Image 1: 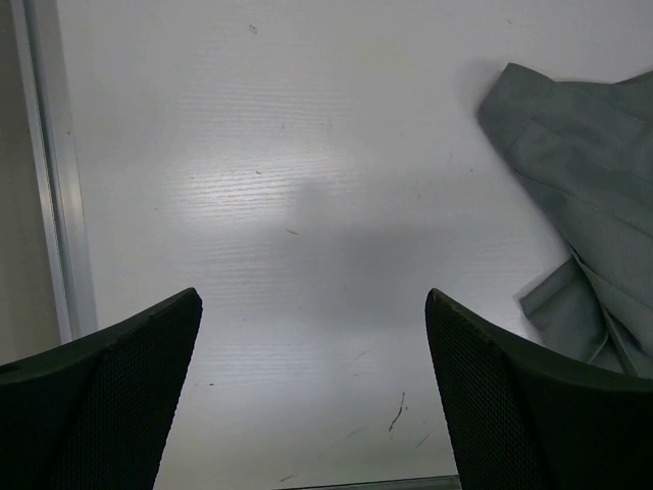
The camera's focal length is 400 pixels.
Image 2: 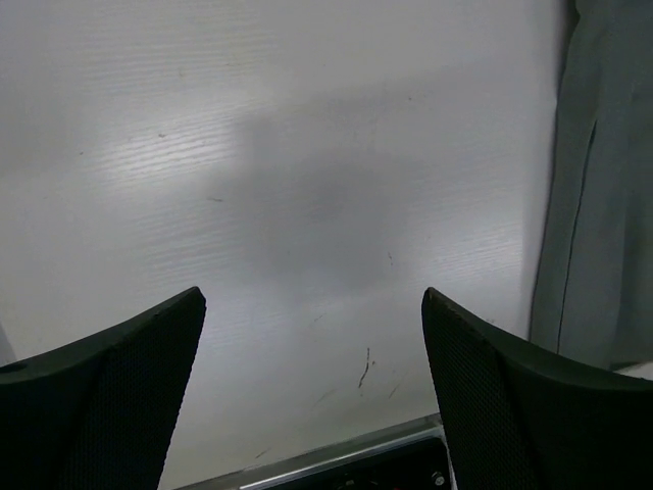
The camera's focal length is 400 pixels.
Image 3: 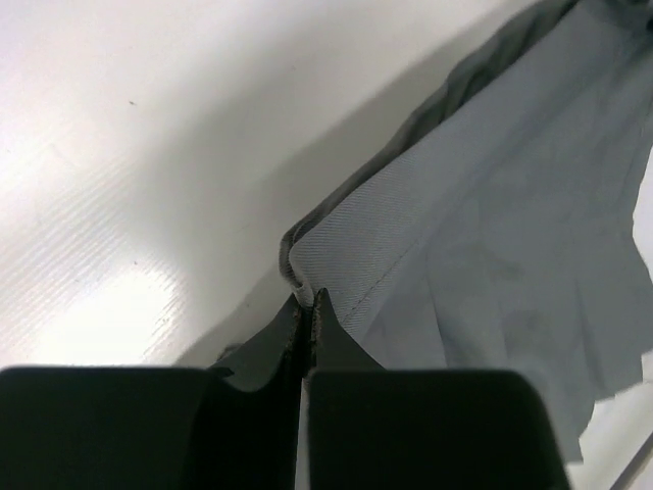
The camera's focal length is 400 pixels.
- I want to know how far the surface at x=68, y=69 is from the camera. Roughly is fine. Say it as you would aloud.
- two hundred forty-eight millimetres
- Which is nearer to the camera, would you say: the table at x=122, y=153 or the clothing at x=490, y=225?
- the table
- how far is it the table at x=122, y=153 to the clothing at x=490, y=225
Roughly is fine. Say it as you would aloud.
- two hundred eighty-five millimetres
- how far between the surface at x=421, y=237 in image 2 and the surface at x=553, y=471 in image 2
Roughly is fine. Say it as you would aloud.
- two hundred seventy-six millimetres
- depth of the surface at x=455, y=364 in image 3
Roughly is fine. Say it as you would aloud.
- three hundred forty-three millimetres
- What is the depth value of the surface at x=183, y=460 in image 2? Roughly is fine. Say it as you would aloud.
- three hundred fifty millimetres
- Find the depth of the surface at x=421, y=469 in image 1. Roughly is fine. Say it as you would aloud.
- three hundred eighty-one millimetres
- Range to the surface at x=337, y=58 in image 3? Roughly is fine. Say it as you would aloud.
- two hundred ninety-seven millimetres
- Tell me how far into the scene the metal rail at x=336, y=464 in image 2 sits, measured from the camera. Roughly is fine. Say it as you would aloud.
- three hundred seventy millimetres
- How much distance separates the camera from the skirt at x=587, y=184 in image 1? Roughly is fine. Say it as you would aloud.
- three hundred twenty-six millimetres
